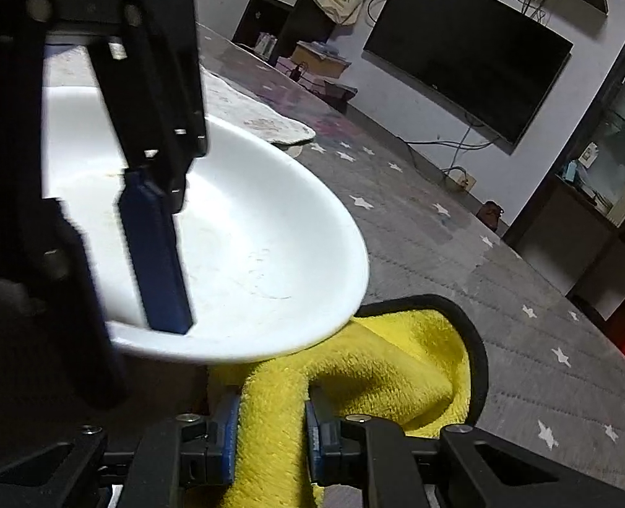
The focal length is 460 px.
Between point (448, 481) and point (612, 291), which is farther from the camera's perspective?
point (612, 291)

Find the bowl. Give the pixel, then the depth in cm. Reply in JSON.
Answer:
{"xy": [262, 255], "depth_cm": 23.2}

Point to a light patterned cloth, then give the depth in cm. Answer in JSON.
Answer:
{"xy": [256, 113], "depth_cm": 50.7}

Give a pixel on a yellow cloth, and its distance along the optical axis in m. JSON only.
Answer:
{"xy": [274, 455], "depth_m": 0.108}

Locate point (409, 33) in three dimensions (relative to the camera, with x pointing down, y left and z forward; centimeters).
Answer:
(-121.9, -55.4, 231.8)

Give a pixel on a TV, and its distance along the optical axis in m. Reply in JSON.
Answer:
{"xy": [467, 51], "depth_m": 2.146}

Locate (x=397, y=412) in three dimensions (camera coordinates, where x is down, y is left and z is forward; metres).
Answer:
(0.059, -0.033, 0.164)

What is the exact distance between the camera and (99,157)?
25.5 cm

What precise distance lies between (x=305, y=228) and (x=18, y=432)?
0.549ft

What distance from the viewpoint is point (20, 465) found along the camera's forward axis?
0.209 ft

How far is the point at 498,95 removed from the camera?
6.938 feet

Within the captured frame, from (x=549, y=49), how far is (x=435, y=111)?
727 mm

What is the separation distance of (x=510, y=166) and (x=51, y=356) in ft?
7.689

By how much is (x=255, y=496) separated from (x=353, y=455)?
2.5cm

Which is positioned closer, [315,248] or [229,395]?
[229,395]

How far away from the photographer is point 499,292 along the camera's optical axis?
419 mm

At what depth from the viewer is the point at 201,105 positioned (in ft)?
0.521

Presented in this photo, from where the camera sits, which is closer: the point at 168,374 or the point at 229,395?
the point at 229,395

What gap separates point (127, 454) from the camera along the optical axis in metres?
0.084

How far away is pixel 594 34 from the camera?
1757mm

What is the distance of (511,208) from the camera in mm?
2180
